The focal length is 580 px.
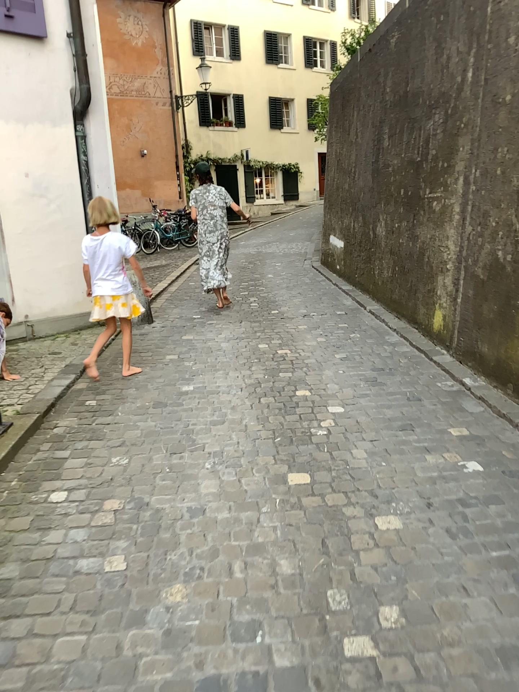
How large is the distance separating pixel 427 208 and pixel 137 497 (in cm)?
355

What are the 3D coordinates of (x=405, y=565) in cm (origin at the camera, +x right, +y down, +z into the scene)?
(54, 82, 214)

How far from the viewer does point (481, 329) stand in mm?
3973

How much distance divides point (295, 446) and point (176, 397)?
106 centimetres

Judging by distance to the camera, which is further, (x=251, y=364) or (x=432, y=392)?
(x=251, y=364)

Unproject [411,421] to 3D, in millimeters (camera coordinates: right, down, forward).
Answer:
(878, 454, 3375)

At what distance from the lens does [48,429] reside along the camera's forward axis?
11.0 feet

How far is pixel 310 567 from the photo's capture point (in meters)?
2.14

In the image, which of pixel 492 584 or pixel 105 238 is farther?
pixel 105 238

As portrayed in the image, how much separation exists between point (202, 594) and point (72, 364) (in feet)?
9.11

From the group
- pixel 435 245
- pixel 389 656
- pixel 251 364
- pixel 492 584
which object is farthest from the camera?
pixel 435 245

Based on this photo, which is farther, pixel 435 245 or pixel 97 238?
pixel 435 245

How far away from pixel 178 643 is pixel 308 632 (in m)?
0.41

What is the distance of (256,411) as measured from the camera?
358cm

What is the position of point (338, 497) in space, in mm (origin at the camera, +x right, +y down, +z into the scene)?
(347, 688, 2592)

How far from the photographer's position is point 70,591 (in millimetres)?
2055

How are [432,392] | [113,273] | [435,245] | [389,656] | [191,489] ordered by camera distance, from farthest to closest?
[435,245] → [113,273] → [432,392] → [191,489] → [389,656]

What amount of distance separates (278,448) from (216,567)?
995mm

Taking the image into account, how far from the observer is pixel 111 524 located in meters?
2.44

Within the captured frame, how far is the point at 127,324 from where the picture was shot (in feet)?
13.7

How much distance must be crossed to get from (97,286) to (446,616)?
10.1ft

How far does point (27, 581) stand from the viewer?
2.12 m

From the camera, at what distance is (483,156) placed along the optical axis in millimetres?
3961
